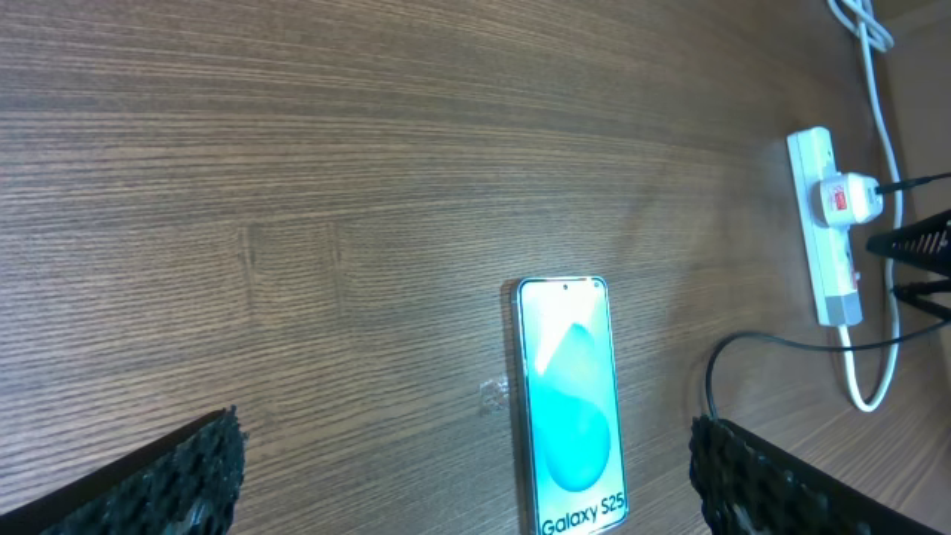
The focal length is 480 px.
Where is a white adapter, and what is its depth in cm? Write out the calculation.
Position in the image: (840, 201)
Edge pixels: (827, 129), (860, 320)
Size in the image = √((860 - 827)² + (320 - 129)²) = 194 px
Physical size ≈ 19.6 cm
Distance = focal length × physical size / size in the image = 480 × 19.6 / 194 = 48.5 cm
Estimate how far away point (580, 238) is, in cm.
30.5
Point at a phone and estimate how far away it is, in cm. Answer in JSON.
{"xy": [562, 314], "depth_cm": 27.6}
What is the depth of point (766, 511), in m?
0.076
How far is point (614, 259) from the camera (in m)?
0.321
